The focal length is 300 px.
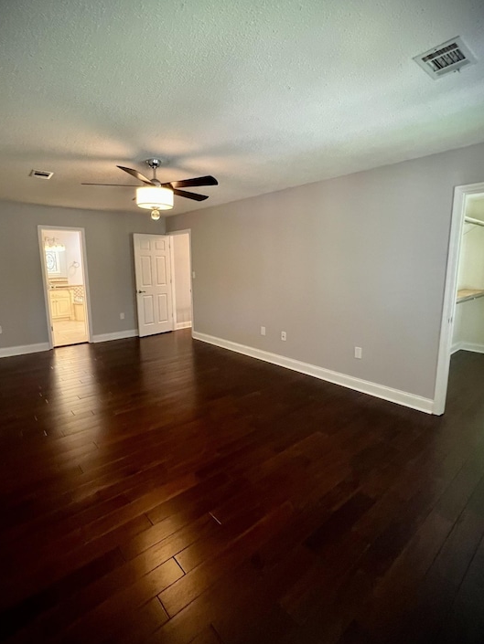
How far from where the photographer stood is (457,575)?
1.53 metres

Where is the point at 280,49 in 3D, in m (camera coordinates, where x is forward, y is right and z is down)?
(1.39, 0.17, -1.28)

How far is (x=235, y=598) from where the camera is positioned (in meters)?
1.38

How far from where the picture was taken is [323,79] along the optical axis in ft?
5.34

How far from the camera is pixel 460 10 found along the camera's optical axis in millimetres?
1221

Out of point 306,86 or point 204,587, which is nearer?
point 204,587

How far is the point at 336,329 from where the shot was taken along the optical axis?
376cm

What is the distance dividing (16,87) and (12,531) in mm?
2507

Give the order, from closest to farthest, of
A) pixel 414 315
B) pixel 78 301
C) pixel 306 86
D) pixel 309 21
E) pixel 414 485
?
pixel 309 21
pixel 306 86
pixel 414 485
pixel 414 315
pixel 78 301

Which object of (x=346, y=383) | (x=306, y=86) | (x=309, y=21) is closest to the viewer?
(x=309, y=21)

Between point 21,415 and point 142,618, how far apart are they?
8.10 ft

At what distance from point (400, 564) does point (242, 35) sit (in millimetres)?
2594

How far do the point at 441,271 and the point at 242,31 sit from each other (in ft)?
8.44

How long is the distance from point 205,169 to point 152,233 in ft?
10.9

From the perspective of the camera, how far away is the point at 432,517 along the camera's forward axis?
6.13 feet

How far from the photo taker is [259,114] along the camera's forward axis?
78.3 inches

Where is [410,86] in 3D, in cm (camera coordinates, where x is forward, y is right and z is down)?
(173, 95, -135)

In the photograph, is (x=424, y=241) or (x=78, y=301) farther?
(x=78, y=301)

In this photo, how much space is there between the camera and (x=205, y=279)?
5.54 m

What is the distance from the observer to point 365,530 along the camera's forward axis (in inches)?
69.1

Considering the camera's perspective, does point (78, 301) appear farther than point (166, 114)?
Yes

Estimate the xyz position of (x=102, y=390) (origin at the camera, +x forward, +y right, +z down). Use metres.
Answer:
(3.55, -1.68, 0.82)

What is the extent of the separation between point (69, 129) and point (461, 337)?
19.5 ft
